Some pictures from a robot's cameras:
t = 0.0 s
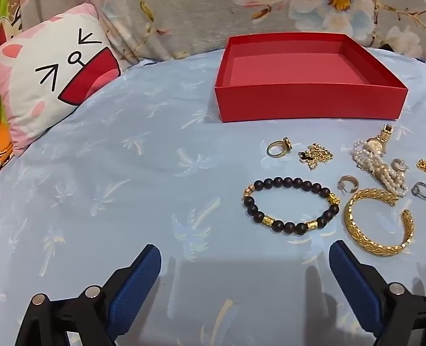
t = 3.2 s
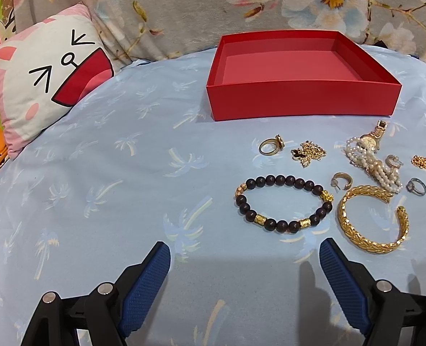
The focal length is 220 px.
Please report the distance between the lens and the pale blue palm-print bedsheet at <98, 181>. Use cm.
22.3cm

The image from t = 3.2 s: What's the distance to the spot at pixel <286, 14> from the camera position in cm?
42.2cm

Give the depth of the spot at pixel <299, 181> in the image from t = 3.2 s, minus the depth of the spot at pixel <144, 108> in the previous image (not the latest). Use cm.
-18.8cm

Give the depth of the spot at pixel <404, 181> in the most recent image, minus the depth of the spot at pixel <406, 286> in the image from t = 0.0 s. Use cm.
5.9cm

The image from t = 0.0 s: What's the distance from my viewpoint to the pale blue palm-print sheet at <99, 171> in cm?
24.2cm

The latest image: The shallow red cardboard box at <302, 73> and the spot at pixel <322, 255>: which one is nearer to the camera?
the spot at pixel <322, 255>

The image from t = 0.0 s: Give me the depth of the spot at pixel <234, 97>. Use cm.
23.8cm

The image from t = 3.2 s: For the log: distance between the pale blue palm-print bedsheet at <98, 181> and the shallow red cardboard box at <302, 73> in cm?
33.6cm

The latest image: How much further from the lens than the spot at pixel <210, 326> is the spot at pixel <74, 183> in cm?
12.6cm

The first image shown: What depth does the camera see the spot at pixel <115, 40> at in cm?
54.3cm

